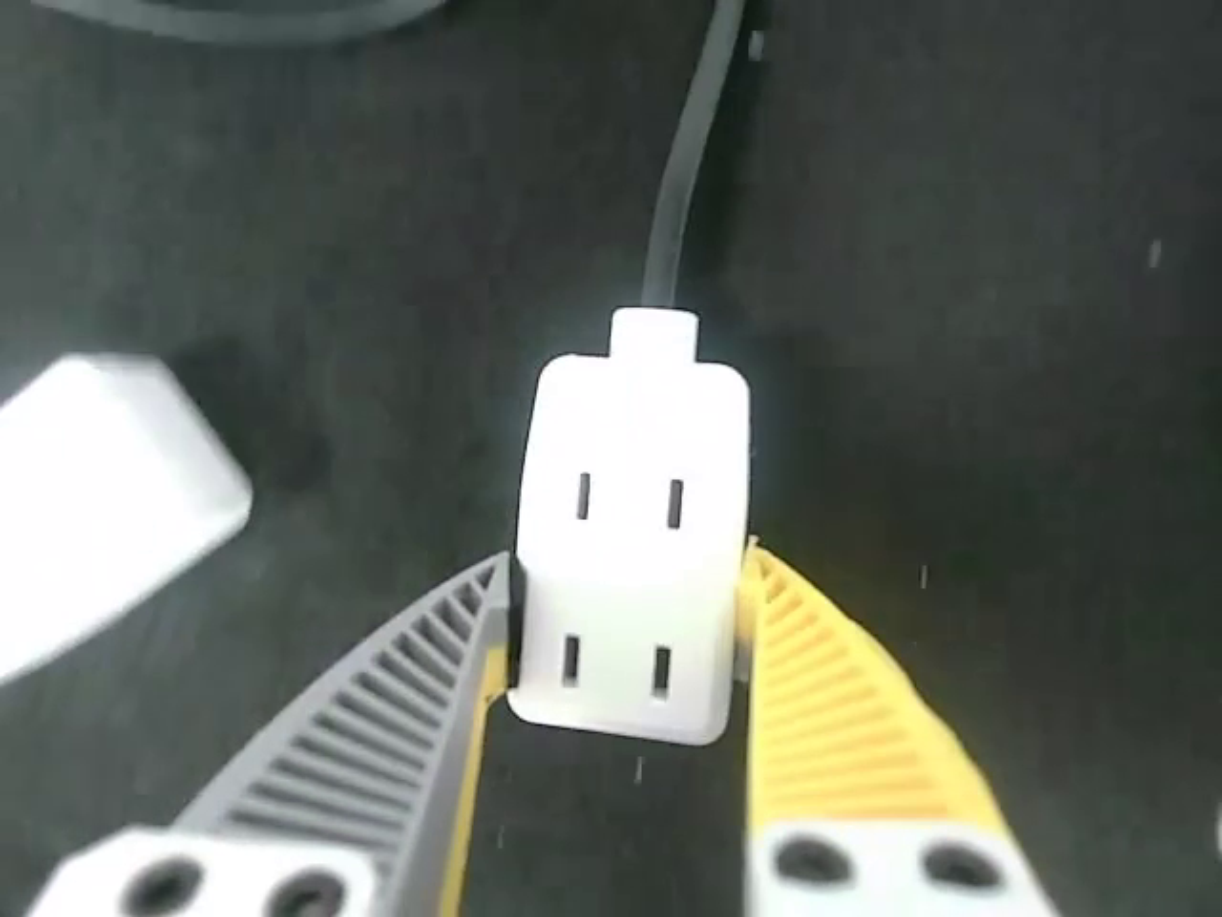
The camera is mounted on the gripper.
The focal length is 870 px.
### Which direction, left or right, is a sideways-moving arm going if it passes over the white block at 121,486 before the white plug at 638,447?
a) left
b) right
b) right

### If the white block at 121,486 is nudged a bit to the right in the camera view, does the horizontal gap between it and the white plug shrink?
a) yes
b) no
a) yes

